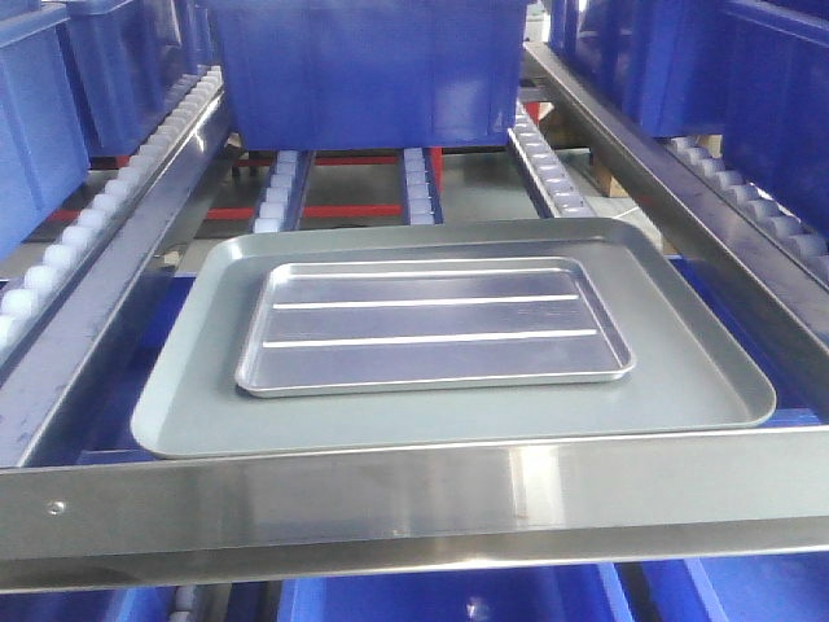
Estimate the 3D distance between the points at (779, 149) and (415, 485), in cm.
49.6
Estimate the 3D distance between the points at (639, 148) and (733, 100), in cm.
11.0
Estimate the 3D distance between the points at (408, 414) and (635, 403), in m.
0.130
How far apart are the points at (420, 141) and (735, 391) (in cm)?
49.6
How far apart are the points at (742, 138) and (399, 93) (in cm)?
37.1
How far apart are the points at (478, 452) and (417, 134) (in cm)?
52.1
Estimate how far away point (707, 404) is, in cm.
36.1
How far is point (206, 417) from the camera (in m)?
0.360
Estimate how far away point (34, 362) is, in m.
0.379
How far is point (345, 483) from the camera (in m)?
0.324
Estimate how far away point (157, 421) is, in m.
0.349
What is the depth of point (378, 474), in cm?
32.2
